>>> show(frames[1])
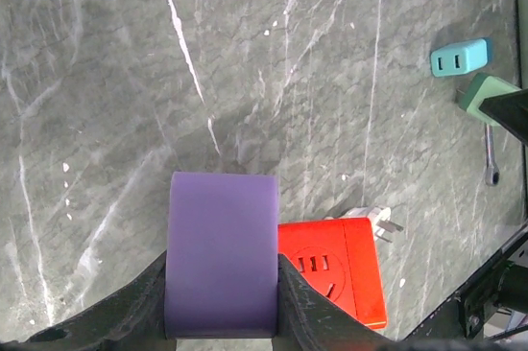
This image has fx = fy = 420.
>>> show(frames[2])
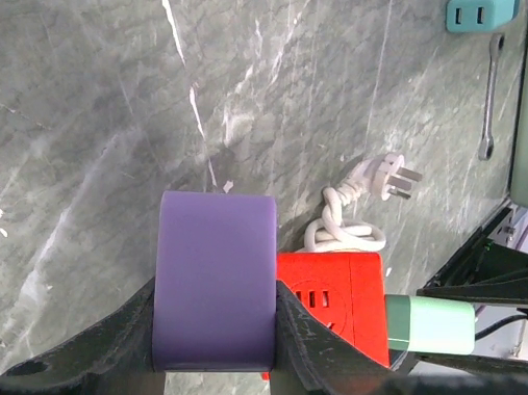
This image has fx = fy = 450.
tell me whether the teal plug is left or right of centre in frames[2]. right
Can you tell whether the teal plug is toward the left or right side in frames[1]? right
